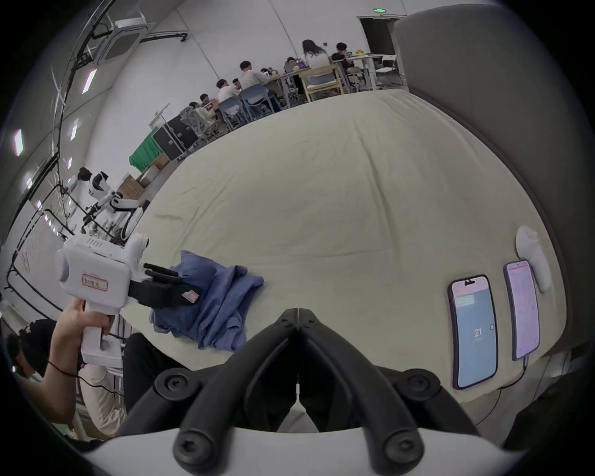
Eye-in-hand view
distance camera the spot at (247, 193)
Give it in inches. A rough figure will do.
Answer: About 20 in.
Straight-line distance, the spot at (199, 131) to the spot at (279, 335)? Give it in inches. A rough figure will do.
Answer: About 170 in.
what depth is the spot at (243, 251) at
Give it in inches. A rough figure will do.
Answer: About 15 in.
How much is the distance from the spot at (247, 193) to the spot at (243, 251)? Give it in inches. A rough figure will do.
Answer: About 8 in.
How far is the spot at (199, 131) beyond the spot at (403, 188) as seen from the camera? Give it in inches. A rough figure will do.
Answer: About 105 in.
